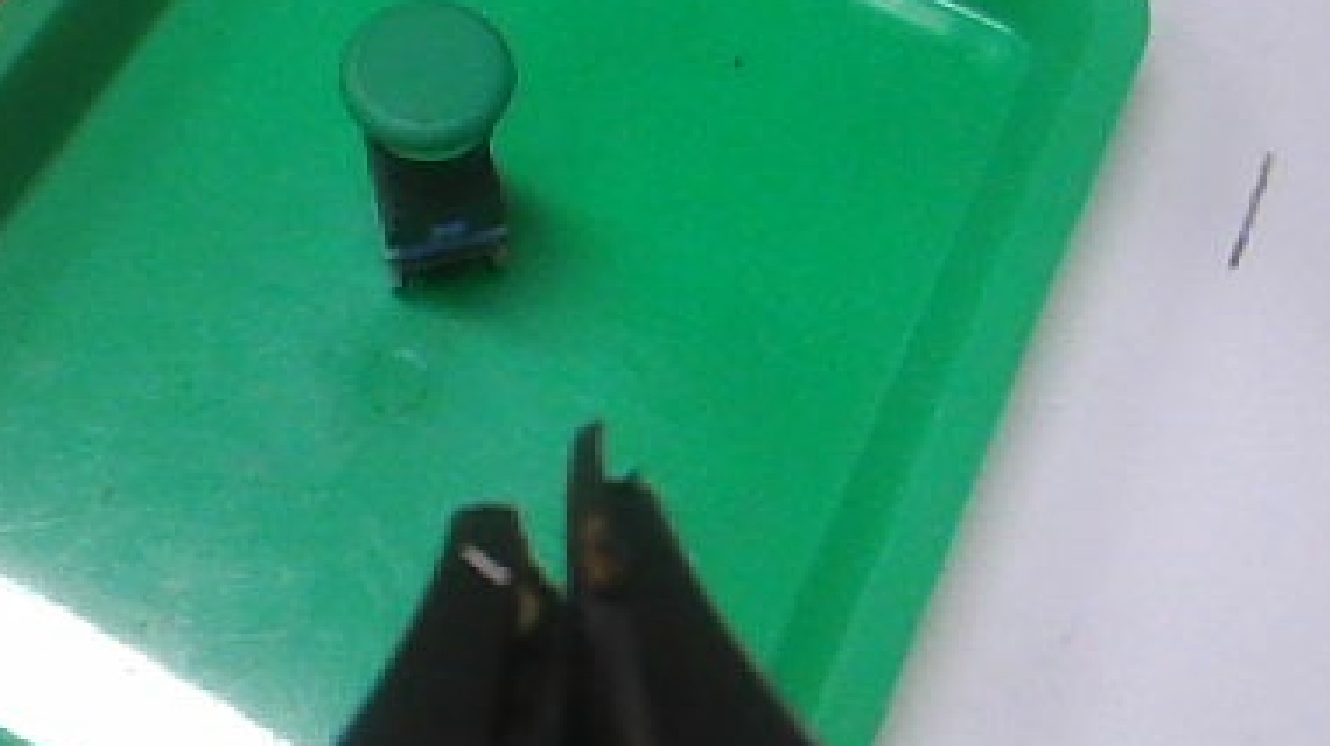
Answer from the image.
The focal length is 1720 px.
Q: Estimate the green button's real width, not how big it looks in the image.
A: 3.6 centimetres.
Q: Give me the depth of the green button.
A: 37.0 centimetres.
